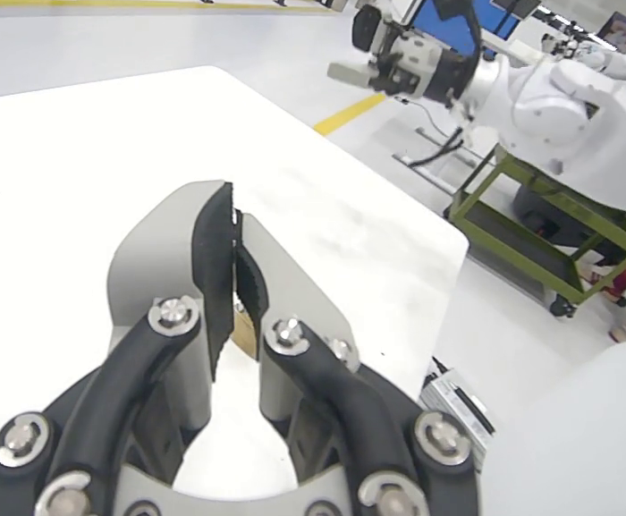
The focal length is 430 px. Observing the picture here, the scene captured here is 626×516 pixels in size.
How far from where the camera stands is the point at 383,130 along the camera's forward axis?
9.387ft

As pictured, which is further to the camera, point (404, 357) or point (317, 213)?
point (317, 213)

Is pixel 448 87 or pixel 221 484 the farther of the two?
pixel 448 87

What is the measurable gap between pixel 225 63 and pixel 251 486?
2.537 m

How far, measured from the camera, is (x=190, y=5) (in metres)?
2.821

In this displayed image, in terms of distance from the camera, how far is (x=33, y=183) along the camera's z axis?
39.8 cm

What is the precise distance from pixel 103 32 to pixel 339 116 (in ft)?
4.741

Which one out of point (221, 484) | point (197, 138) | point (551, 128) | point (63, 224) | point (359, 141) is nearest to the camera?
point (221, 484)

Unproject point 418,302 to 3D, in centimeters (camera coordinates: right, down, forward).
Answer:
(13.6, 5.7, 58.5)

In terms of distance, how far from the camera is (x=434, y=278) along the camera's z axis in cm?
64.1

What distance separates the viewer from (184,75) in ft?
2.375

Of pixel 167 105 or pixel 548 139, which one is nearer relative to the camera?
pixel 548 139

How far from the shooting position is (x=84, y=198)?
1.380 ft

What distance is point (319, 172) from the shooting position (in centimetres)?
70.8

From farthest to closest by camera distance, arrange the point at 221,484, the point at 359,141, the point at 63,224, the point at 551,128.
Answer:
the point at 359,141 > the point at 551,128 > the point at 63,224 > the point at 221,484

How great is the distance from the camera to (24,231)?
35.9 cm

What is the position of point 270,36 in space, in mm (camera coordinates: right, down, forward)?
(-314, -1709, 3156)

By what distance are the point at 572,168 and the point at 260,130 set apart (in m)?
0.446

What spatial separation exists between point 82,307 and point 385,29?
0.445 m

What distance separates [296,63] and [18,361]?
3.069 meters

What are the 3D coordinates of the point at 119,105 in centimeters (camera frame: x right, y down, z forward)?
(-27.3, -21.7, 56.1)

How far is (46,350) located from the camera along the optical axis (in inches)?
11.94

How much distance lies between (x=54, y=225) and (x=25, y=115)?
185 millimetres
